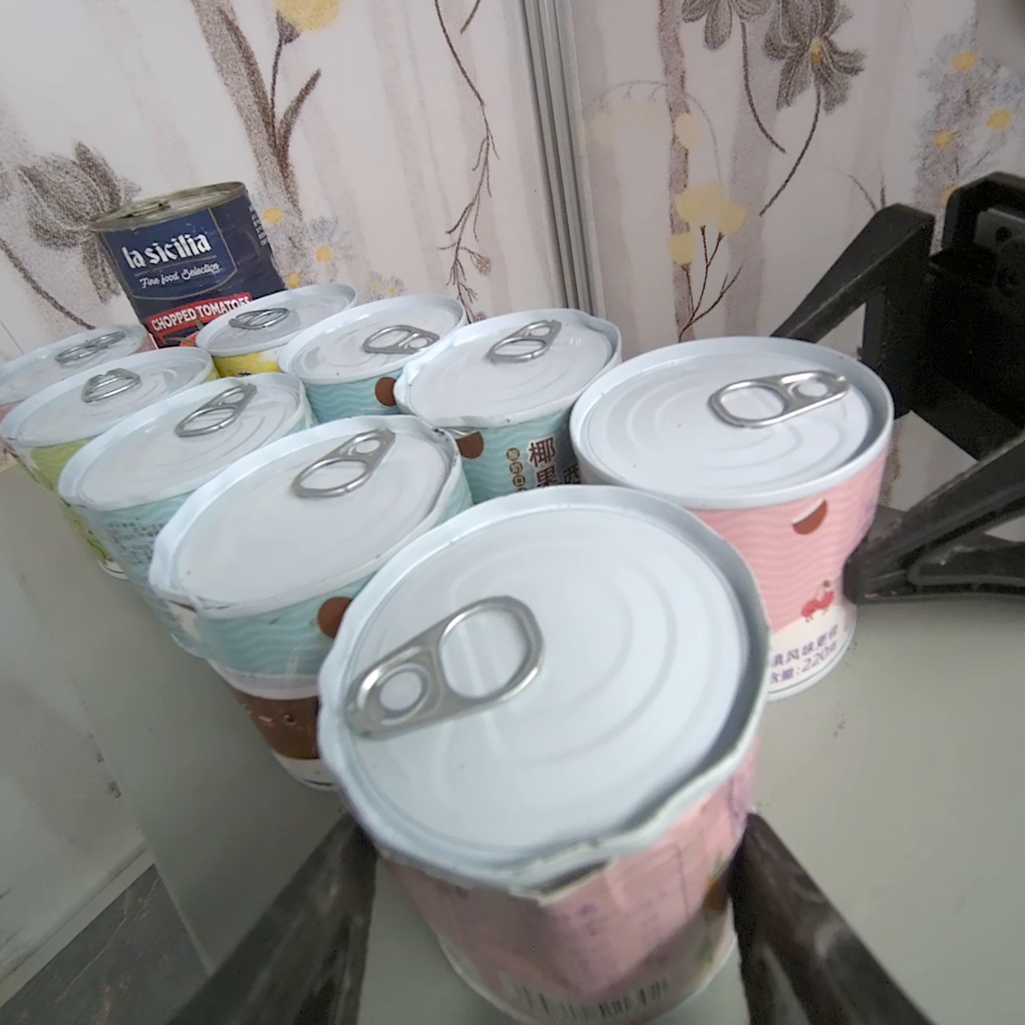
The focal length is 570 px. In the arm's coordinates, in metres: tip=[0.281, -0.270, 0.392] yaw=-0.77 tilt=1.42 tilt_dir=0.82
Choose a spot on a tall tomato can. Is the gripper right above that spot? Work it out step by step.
Tall tomato can: at (184, 243)
Going straight down, the gripper lands at: (548, 835)
Offset right in the picture ≈ -0.161 m
Offset up in the picture ≈ 0.239 m
Picture right, in the arm's axes = (cos(yaw), sin(yaw)) = (cos(-0.77), sin(-0.77)) = (0.718, -0.696)
Picture up, in the arm's axes = (-sin(yaw), cos(yaw)) = (0.696, 0.718)
Move = offset right * picture right + offset up * picture up = -0.161 * (0.718, -0.696) + 0.239 * (0.696, 0.718) = (0.051, 0.284) m
New position = tip + move = (0.281, -0.270) + (0.051, 0.284) = (0.332, 0.014) m
Length of the move = sqrt(0.051^2 + 0.284^2) = 0.289 m
Lined up (within 0.02 m)? 0.289 >= 0.02, so no
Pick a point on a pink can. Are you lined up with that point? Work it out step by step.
Pink can: at (748, 429)
Going straight down, the gripper lands at: (548, 835)
Offset right in the picture ≈ 0.052 m
Offset up in the picture ≈ 0.071 m
Picture right, in the arm's axes = (cos(yaw), sin(yaw)) = (cos(-0.77), sin(-0.77)) = (0.718, -0.696)
Picture up, in the arm's axes = (-sin(yaw), cos(yaw)) = (0.696, 0.718)
Move = offset right * picture right + offset up * picture up = 0.052 * (0.718, -0.696) + 0.071 * (0.696, 0.718) = (0.087, 0.015) m
New position = tip + move = (0.281, -0.270) + (0.087, 0.015) = (0.368, -0.255) m
Length of the move = sqrt(0.087^2 + 0.015^2) = 0.088 m
Lined up (within 0.02 m)? 0.088 >= 0.02, so no
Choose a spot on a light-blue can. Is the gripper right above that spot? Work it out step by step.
Light-blue can: at (497, 382)
Going straight down, the gripper lands at: (548, 835)
Offset right in the picture ≈ -0.010 m
Offset up in the picture ≈ 0.114 m
Picture right, in the arm's axes = (cos(yaw), sin(yaw)) = (cos(-0.77), sin(-0.77)) = (0.718, -0.696)
Picture up, in the arm's axes = (-sin(yaw), cos(yaw)) = (0.696, 0.718)
Move = offset right * picture right + offset up * picture up = -0.010 * (0.718, -0.696) + 0.114 * (0.696, 0.718) = (0.072, 0.089) m
New position = tip + move = (0.281, -0.270) + (0.072, 0.089) = (0.353, -0.181) m
Length of the move = sqrt(0.072^2 + 0.089^2) = 0.114 m
Lined up (within 0.02 m)? 0.114 >= 0.02, so no
